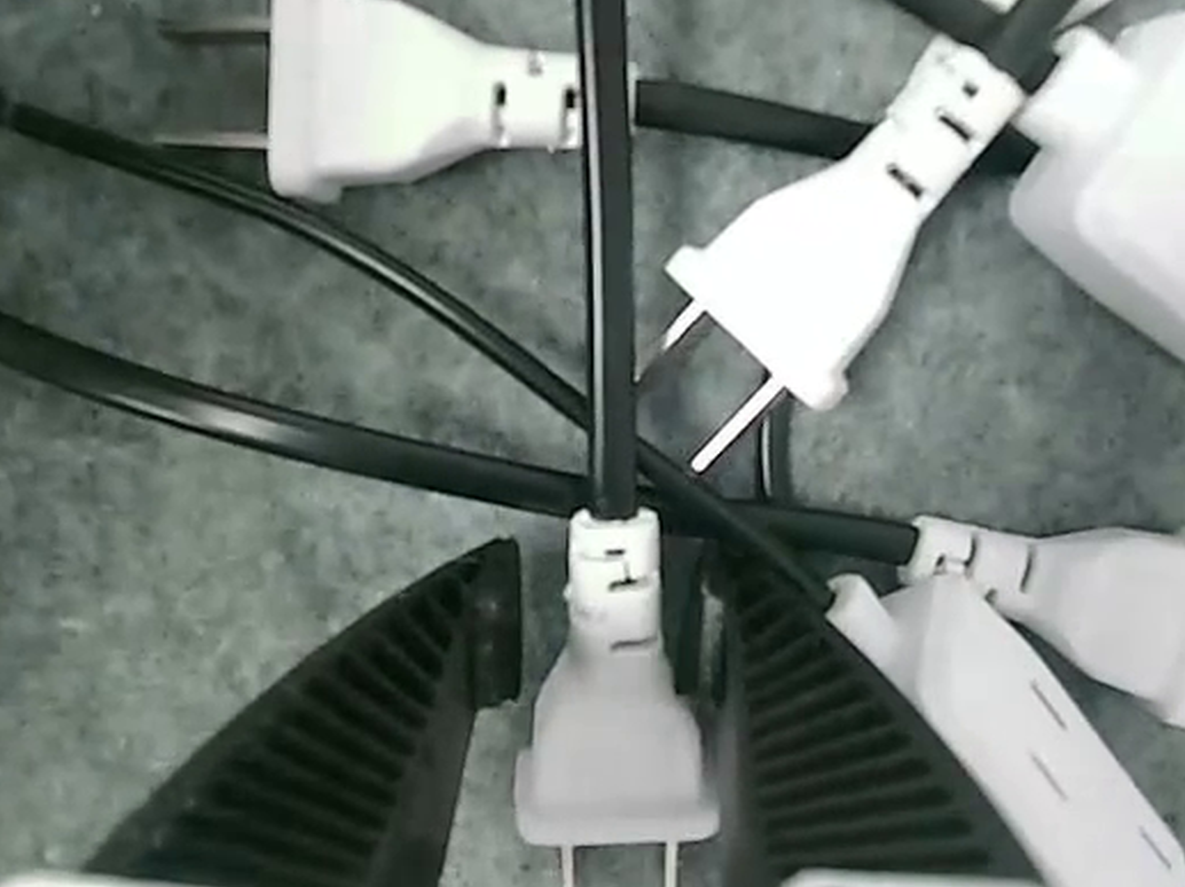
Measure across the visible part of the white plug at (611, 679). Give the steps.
True span ≈ 3.4 cm
Opposite edges: (606, 522), (617, 845)
Apparent span = √((617 - 606)² + (845 - 522)²) = 323 px
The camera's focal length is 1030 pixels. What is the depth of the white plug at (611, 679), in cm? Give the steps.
Depth = focal length · true span / apparent span = 1030 · 3.4 / 323 = 10.8 cm
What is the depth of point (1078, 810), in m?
0.110
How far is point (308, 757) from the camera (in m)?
0.091
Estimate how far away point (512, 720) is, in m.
0.129
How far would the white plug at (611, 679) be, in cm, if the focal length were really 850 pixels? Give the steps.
Depth = focal length · true span / apparent span = 850 · 3.4 / 323 = 8.9 cm
